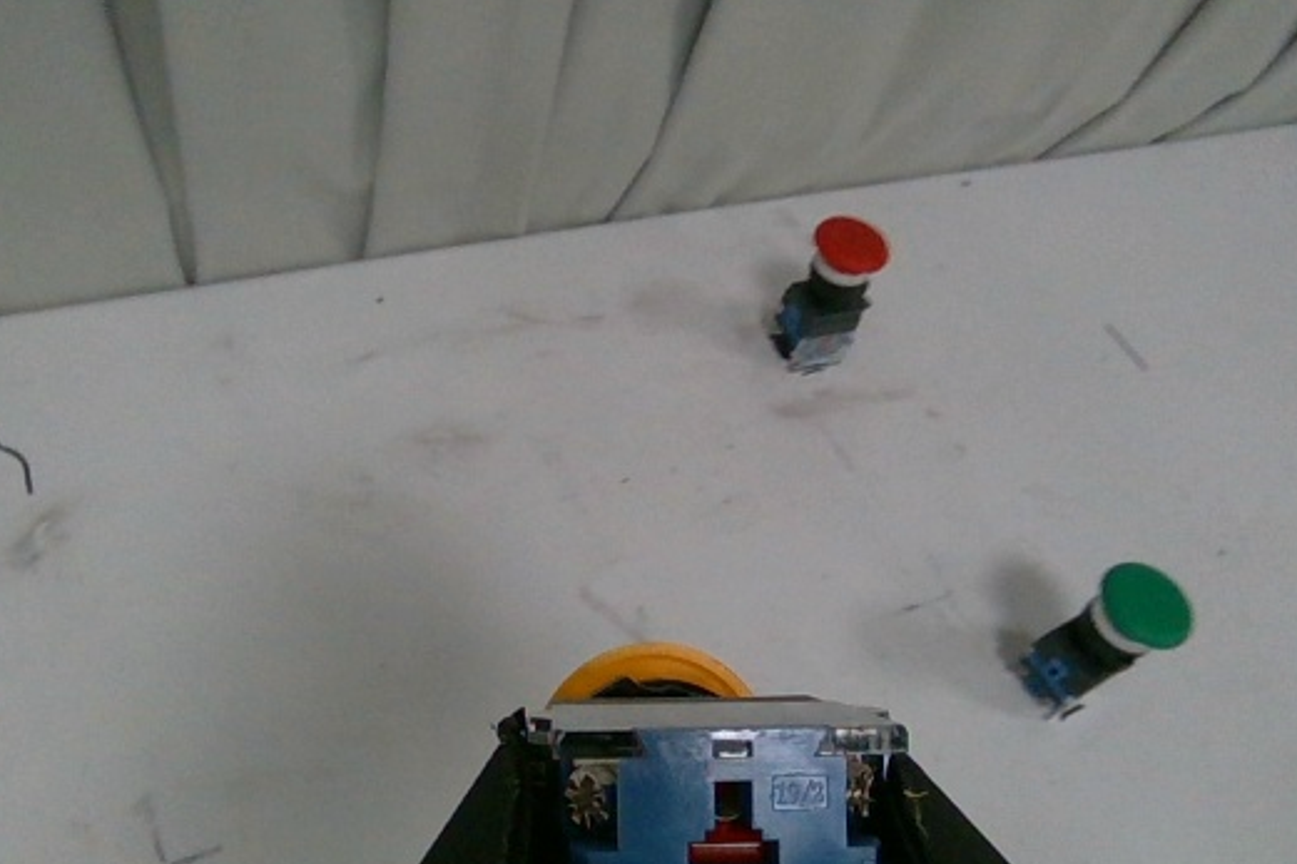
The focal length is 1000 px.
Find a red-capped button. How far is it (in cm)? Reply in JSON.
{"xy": [855, 247], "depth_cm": 47.8}
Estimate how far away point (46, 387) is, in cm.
43.9
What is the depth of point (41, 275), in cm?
43.7
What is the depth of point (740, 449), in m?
0.493
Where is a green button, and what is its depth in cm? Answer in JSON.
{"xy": [1146, 608], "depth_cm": 38.0}
